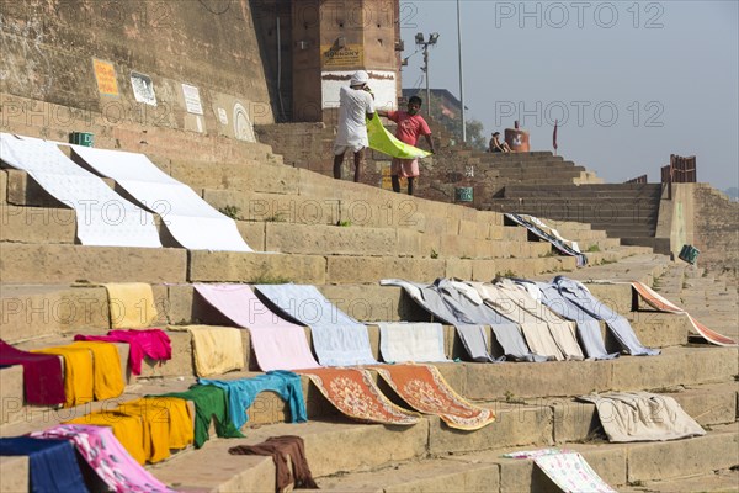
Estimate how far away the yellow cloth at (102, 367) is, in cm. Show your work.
Opposite edges: (91, 341), (116, 397)
True span ≈ 32.9 cm
Span in pixels = √((116 − 91)² + (397 − 341)²) = 61 px
Focal length ≈ 2070 px
Depth = focal length × true span / span in pixels = 2070 × 32.9 / 61 = 1116.4 cm
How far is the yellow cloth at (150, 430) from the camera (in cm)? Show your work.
Opposite edges: (136, 398), (168, 457)
True span ≈ 33.0 cm
Span in pixels = √((168 − 136)² + (457 − 398)²) = 67 px
Depth = focal length × true span / span in pixels = 2070 × 33.0 / 67 = 1019.6 cm
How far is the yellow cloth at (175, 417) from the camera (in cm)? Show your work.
Opposite edges: (158, 396), (185, 448)
True span ≈ 29.8 cm
Span in pixels = √((185 − 158)² + (448 − 396)²) = 59 px
Depth = focal length × true span / span in pixels = 2070 × 29.8 / 59 = 1045.5 cm
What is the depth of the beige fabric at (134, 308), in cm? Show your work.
Opposite edges: (108, 307), (156, 307)
True span ≈ 30.4 cm
Span in pixels = 156 − 108 = 48 px
Depth = focal length × true span / span in pixels = 2070 × 30.4 / 48 = 1311.0 cm
